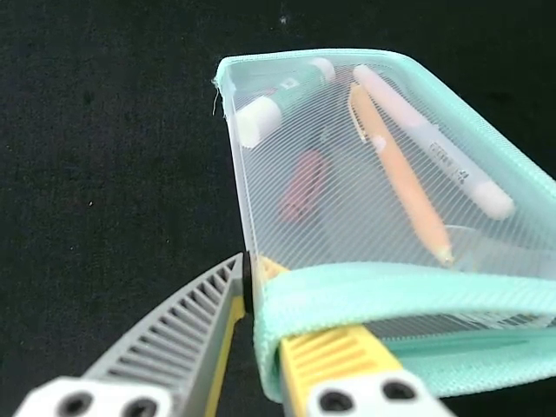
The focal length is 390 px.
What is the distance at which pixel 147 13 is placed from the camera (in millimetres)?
294

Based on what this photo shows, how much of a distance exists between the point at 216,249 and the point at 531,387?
210mm

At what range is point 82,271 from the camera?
249 mm

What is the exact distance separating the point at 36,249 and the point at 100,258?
42 mm

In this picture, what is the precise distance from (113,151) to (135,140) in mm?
17

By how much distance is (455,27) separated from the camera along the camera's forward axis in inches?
11.55

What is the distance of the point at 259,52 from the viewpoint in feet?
0.942

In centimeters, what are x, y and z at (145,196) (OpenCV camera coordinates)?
(-8.8, -0.8, 26.0)

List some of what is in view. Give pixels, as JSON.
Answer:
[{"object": "translucent mint-green mesh pouch", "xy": [347, 199]}, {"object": "long white pen", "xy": [435, 152]}, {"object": "white cap", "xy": [259, 122]}, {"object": "slim orange pen", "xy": [401, 187]}]

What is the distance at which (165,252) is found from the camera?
25.2cm

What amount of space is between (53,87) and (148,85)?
0.068 m

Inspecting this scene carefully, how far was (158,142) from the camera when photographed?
0.270 m

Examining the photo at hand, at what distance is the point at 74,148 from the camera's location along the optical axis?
268 mm

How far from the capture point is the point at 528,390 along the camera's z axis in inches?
9.28

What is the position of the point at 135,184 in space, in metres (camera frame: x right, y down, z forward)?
(-0.095, -0.016, 0.263)
